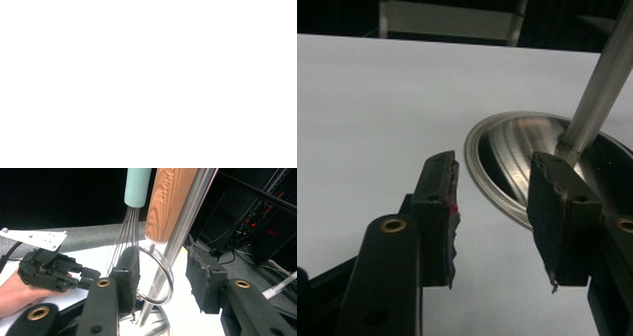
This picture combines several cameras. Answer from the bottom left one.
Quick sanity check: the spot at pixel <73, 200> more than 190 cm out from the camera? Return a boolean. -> false
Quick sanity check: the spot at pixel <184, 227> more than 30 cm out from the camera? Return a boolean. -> false
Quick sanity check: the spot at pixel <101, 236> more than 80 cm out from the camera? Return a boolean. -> true
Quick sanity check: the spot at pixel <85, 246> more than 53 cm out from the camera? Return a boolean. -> true
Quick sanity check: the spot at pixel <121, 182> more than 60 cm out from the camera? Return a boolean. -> true
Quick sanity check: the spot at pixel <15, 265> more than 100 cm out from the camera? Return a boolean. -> false
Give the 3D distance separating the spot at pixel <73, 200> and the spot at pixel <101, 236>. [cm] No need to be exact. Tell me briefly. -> About 36 cm apart.
